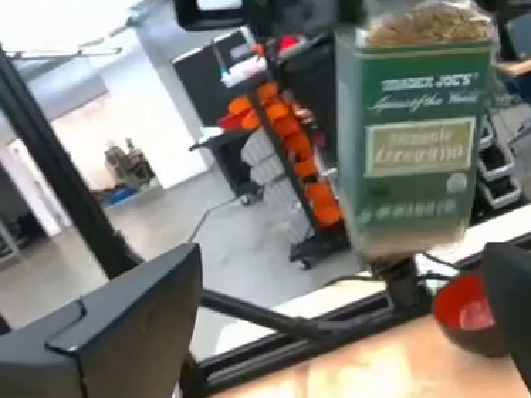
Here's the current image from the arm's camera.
The jar at (416, 108): lateral and vertical shift needed to align the TCP?
(A) 22 millimeters right, 30 millimeters up
(B) 22 millimeters left, 30 millimeters up
(C) 22 millimeters left, 30 millimeters down
(D) 22 millimeters right, 30 millimeters down
A
Across and up/down, how far is the green paper label at (416, 149) from where the TCP is pointing?
(A) 24 millimeters left, 19 millimeters up
(B) 24 millimeters right, 19 millimeters up
B
Tell me how far into the scene the jar at (416, 108) sits, measured from the camera.
(A) 74 millimeters
(B) 125 millimeters
B
What is the remaining forward travel for the fingers to reach the green paper label at (416, 149)?
(A) 29 millimeters
(B) 60 millimeters
A
